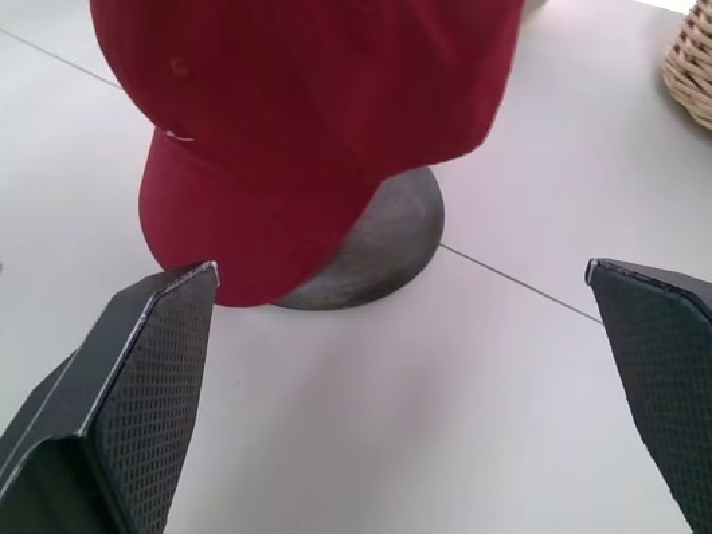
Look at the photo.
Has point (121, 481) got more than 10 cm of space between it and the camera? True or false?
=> False.
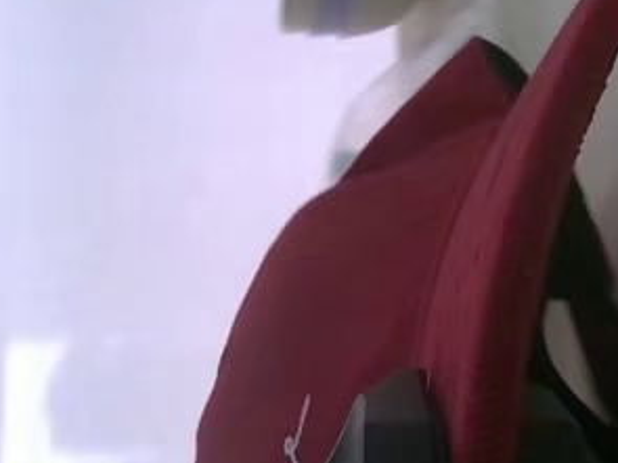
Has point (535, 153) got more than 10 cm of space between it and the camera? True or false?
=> False.
